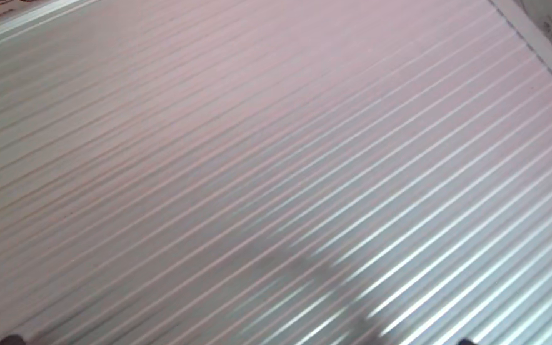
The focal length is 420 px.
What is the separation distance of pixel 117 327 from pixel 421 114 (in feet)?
0.343

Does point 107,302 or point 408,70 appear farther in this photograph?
point 408,70

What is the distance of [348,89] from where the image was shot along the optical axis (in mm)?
133

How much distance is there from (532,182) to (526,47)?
0.149ft

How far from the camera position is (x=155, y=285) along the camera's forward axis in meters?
0.113

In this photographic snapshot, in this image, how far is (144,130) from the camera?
120 mm

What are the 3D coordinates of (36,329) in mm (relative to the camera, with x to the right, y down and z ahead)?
(-60, 36, 105)

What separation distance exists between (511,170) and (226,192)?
0.088 metres

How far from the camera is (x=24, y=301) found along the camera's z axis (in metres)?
0.106

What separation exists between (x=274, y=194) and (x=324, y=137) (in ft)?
0.073

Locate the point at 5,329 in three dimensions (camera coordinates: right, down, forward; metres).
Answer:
(-0.068, 0.036, 0.104)

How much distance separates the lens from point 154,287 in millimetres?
113

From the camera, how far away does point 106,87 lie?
12.0 cm

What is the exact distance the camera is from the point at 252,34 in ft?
0.428

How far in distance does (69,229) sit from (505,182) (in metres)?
0.128

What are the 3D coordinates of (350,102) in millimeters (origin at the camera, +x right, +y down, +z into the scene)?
(22, -21, 132)

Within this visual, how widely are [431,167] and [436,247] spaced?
0.072ft

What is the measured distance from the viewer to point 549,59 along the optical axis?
0.149 meters

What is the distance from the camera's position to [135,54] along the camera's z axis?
12.2 cm
